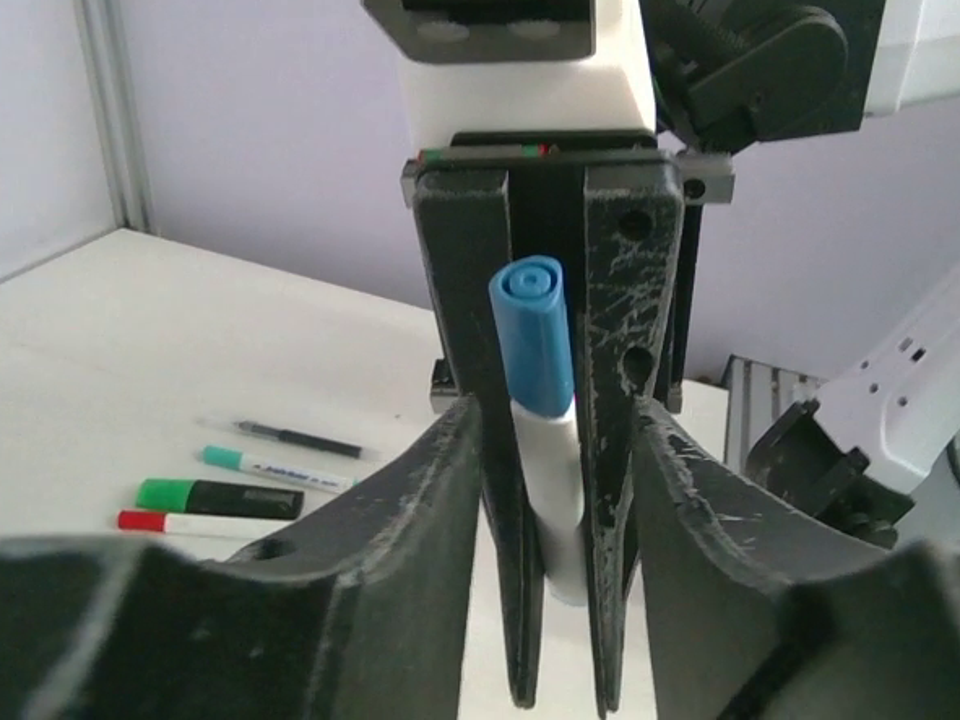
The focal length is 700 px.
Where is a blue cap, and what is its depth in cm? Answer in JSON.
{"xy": [535, 338], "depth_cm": 11.6}
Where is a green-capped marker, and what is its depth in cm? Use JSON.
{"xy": [221, 501], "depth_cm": 47.1}
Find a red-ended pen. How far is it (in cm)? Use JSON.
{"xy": [145, 519], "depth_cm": 45.4}
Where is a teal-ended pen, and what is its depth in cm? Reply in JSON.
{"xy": [270, 467], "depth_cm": 50.8}
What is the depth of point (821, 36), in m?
0.219
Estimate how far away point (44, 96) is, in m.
0.687
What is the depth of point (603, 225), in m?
0.150
